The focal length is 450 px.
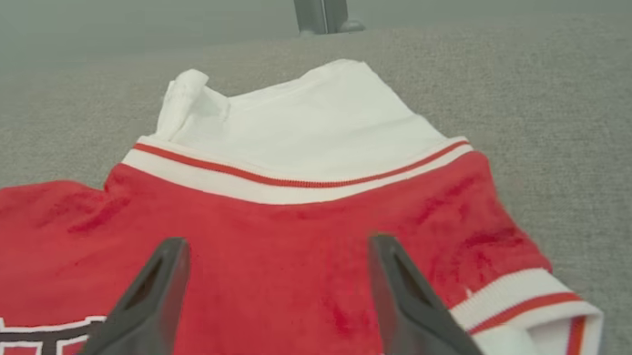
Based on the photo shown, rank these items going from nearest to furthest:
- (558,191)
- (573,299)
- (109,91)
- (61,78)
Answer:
1. (573,299)
2. (558,191)
3. (109,91)
4. (61,78)

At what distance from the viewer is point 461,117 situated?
227mm

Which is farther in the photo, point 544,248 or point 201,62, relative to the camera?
point 201,62

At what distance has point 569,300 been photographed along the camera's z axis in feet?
0.44

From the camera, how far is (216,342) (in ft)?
0.47

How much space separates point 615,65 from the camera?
0.813ft

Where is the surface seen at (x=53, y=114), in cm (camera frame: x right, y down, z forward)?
(-19.0, -4.7, 31.0)

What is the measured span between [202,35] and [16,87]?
0.37 m

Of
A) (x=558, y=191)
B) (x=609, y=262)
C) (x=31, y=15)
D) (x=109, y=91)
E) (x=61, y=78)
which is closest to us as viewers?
(x=609, y=262)

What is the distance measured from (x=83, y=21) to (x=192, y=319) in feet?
2.40

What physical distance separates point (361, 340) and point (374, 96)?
137 mm

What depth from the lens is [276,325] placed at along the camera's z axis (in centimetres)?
14.5

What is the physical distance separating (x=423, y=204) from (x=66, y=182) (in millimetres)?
167

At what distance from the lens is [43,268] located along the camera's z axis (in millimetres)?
183

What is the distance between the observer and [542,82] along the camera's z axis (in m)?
0.24

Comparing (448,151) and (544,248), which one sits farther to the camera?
(448,151)

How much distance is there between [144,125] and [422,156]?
0.561 ft

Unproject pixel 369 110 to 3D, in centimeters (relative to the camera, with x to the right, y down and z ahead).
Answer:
(2.6, -3.2, 23.0)

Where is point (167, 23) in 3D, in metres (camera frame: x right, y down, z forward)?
(-0.231, -0.241, 0.698)

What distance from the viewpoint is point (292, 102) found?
0.819 feet

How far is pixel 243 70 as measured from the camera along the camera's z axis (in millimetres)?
315

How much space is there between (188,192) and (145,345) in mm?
122
